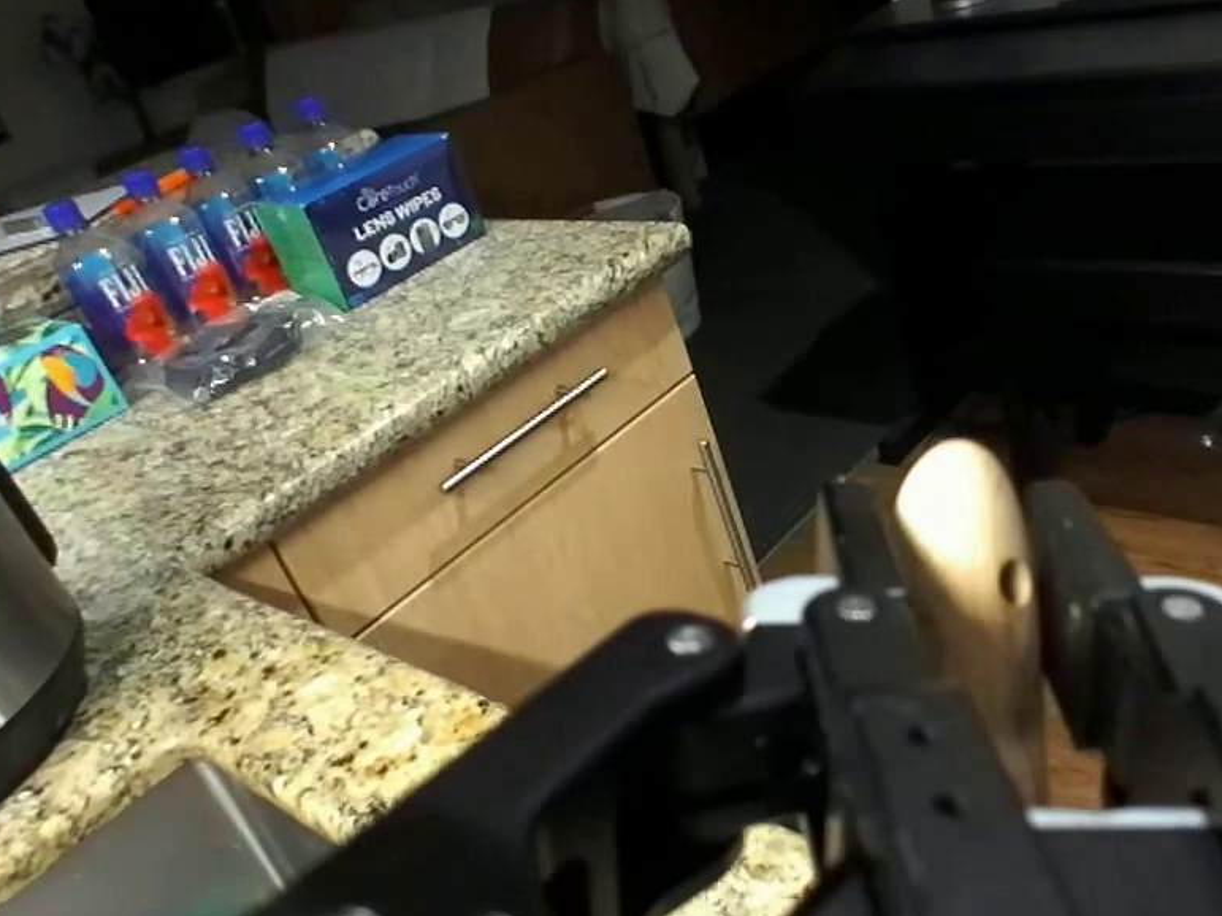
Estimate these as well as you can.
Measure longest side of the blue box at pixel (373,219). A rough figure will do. I'd guess 0.20 m.
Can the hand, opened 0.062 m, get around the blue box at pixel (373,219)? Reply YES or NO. NO
